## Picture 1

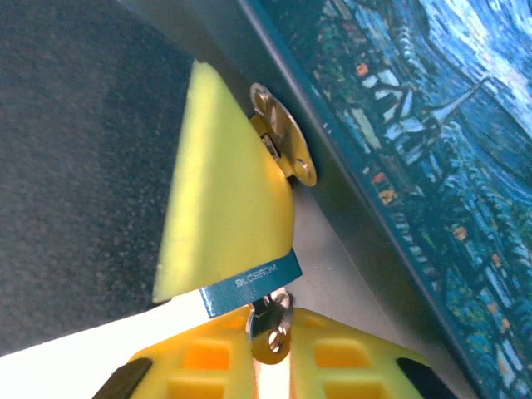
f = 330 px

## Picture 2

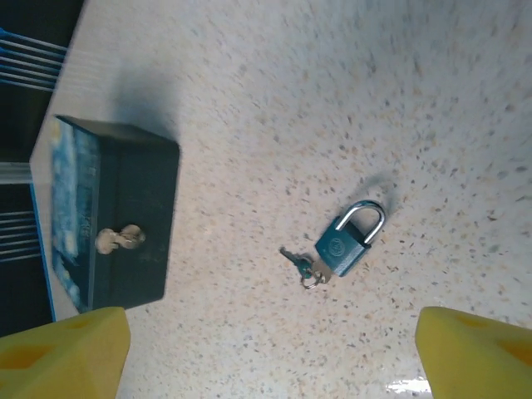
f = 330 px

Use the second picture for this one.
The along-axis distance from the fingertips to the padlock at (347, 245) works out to seventy-six millimetres.
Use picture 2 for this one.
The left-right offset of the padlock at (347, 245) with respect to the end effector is forty-one millimetres to the right.
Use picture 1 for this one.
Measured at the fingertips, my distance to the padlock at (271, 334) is seventeen millimetres.
